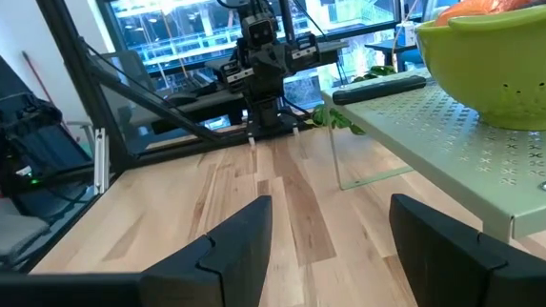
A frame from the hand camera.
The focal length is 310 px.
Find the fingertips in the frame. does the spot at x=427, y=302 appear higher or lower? lower
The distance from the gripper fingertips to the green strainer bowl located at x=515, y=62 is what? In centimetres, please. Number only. 11.9
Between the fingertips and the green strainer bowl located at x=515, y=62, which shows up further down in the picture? the fingertips
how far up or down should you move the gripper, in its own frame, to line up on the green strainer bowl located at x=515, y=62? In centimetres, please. up 4.4
